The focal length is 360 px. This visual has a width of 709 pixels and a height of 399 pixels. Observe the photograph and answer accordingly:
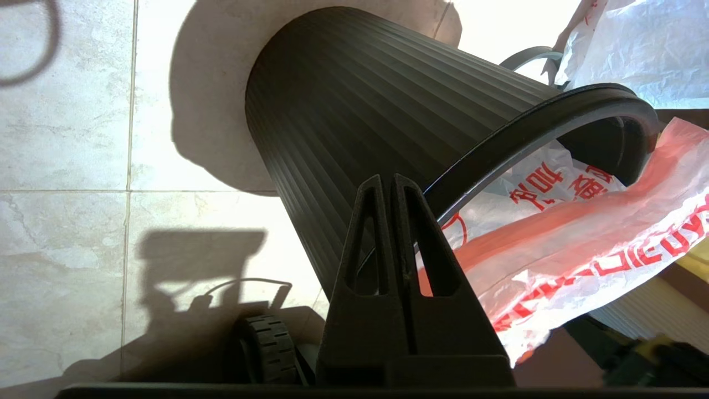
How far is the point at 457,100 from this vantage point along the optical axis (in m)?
0.166

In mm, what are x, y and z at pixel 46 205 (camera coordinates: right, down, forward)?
(-289, 3, 334)

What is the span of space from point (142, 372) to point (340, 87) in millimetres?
562

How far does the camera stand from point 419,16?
0.404 meters

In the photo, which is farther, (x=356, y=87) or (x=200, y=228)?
(x=200, y=228)

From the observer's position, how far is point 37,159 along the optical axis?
12.11 inches

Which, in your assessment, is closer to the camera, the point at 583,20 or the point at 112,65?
the point at 112,65

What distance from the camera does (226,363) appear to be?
21.72 inches

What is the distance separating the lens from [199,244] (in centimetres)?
45.2

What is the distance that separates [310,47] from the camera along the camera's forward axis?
29.0cm

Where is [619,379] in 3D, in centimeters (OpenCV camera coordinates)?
(21.0, 14.1, 28.3)

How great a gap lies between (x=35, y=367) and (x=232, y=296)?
0.242 meters

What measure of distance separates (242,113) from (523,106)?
0.297m

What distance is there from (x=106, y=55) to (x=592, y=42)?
0.595 metres

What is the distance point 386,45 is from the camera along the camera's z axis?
23.2cm

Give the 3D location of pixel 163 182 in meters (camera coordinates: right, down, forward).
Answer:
(-0.202, -0.022, 0.376)

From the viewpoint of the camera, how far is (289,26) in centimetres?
33.3

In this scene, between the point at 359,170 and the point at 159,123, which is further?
the point at 159,123

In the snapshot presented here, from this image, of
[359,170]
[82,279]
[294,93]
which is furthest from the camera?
[82,279]

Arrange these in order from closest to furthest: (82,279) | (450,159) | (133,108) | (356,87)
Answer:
(450,159), (356,87), (133,108), (82,279)

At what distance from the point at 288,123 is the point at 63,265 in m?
0.311

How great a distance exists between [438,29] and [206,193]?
33.4 cm

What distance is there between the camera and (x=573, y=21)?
53.8 centimetres
